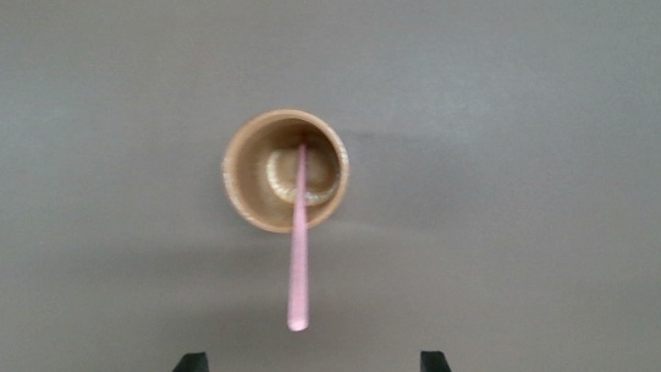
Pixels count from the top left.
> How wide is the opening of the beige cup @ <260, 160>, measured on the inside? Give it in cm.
7.3
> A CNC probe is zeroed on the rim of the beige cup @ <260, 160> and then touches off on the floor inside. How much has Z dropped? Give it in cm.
11.9
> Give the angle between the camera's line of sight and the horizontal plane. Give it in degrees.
86
